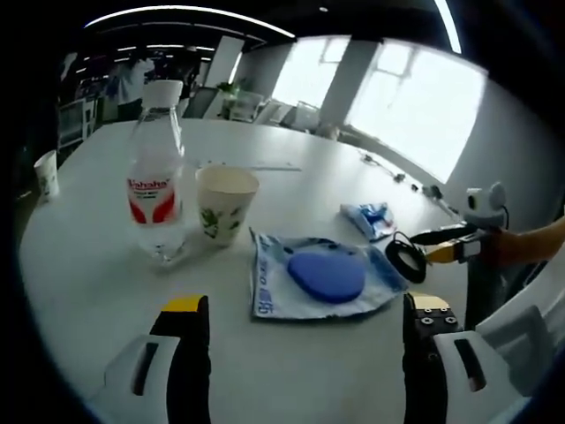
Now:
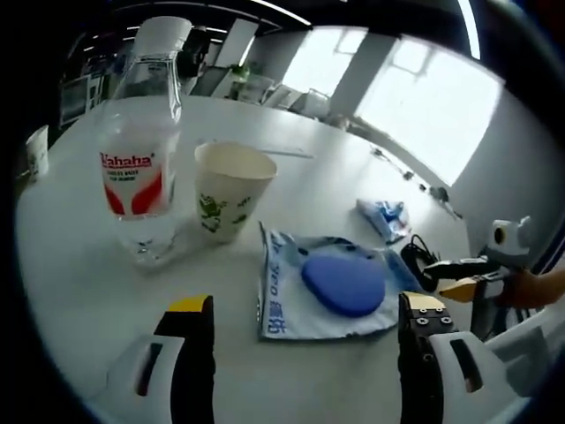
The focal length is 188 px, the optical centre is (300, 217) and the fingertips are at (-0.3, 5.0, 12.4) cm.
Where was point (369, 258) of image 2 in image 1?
[350, 254]
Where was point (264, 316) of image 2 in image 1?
[255, 300]
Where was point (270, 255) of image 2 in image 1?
[259, 253]
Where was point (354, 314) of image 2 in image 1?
[335, 300]
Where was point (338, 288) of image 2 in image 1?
[320, 279]
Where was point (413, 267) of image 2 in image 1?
[395, 259]
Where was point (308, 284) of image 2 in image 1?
[293, 276]
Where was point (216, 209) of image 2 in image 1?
[215, 219]
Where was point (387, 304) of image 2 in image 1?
[367, 292]
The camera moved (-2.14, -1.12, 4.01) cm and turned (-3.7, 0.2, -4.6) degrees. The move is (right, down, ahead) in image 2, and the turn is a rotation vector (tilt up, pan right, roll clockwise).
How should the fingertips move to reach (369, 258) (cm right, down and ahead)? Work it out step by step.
In image 1: (350, 254)
Lens distortion: too large to triangulate
Depth ≈ 23.8 cm
Right of the camera ≈ 9.4 cm
Down from the camera ≈ 5.5 cm
From the fingertips = (right, down, depth) - fingertips = (9.4, 5.5, 23.8) - (-0.3, 5.0, 12.4) = (9.7, 0.5, 11.4) cm
Is that point where the fingertips would close? no
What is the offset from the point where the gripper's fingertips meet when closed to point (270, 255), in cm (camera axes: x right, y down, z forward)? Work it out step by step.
In image 1: (259, 253)
Lens distortion: small
Without the rotation = (259, 253) rotated by (3.7, -0.2, 4.6) degrees = (256, 237)
Disparity in y = 237 - 255 = -18 px
Pixels from centre = 237 - 217 = 20 px
Depth = (focal length × move down - pixels from centre × move ahead) / disparity = (188 × (-1.12) - 20 × 4.01) / (-18) = (-210.56 - 80.2) / (-18) = -290.76 / (-18) = 16.2 cm
Right of the camera = (x - centre x) × depth / focal length = (270 - 300) × 16.2 / 188 = -2.6 cm
Down from the camera = (y - centre y) × depth / focal length = (255 - 217) × 16.2 / 188 = 3.3 cm
From the fingertips = (right, down, depth) - fingertips = (-2.6, 3.3, 16.2) - (-0.3, 5.0, 12.4) = (-2.3, -1.7, 3.8) cm
Is that point where the fingertips would close? no
